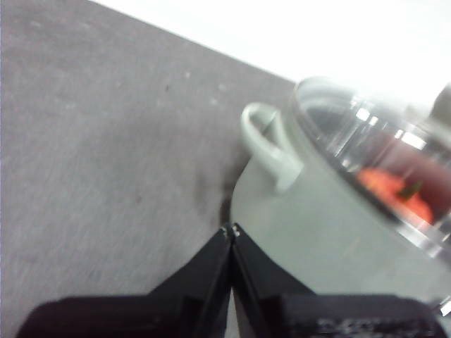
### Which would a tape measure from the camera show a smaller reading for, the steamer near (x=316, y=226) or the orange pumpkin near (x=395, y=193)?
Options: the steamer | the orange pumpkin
the steamer

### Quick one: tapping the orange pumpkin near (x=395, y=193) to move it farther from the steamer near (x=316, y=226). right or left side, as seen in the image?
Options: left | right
left

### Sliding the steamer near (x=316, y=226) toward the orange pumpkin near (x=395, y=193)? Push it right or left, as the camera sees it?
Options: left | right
right

